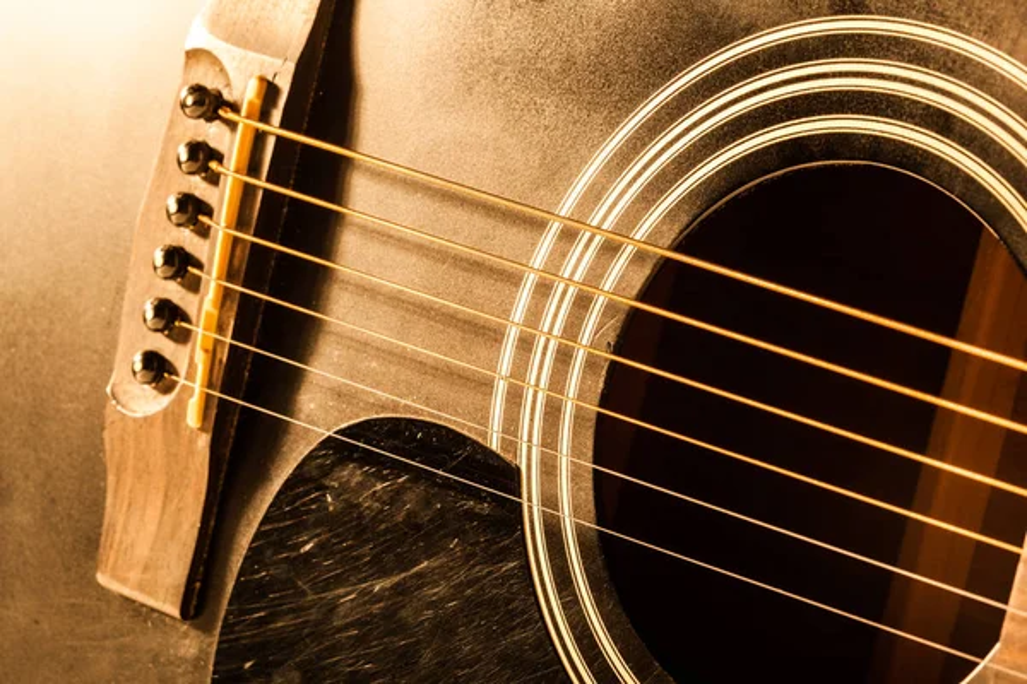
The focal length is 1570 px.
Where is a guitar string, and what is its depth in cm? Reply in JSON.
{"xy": [620, 418], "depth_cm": 32.5}
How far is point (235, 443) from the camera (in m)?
0.374
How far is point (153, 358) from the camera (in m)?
0.371
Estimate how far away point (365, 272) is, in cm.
36.2
